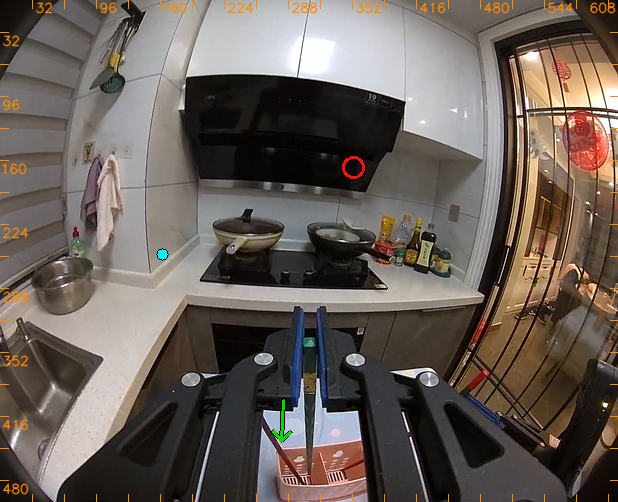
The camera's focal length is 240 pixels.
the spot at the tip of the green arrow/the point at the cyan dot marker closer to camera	The spot at the tip of the green arrow
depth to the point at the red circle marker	112 centimeters
